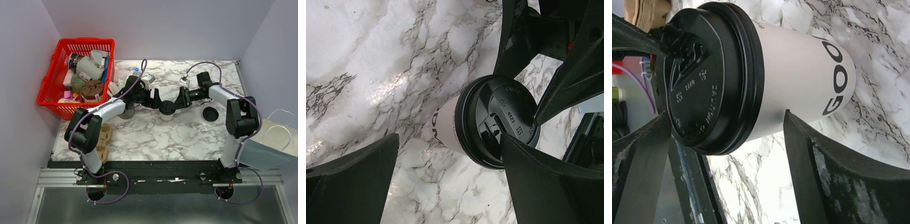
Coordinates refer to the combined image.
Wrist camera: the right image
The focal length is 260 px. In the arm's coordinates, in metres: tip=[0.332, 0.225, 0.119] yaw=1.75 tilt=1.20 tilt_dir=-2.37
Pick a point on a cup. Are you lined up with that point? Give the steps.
Cup: at (802, 78)
Spot straight below the gripper: (726, 121)
Error right in the picture ≈ 0.023 m
Error up in the picture ≈ 0.023 m
Picture right, in the arm's axes = (cos(yaw), sin(yaw)) = (cos(1.75), sin(1.75)) = (-0.178, 0.984)
Picture up, in the arm's axes = (-sin(yaw), cos(yaw)) = (-0.984, -0.178)
Move = error right × picture right + error up × picture up = 0.023 × (-0.178, 0.984) + 0.023 × (-0.984, -0.178) = (-0.027, 0.019) m
Target = tip + move = (0.332, 0.225) + (-0.027, 0.019) = (0.305, 0.244) m
Length of the move = √((-0.027)² + 0.019²) = 0.033 m
Lined up (within 0.02 m)? 0.033 ≥ 0.02, so no
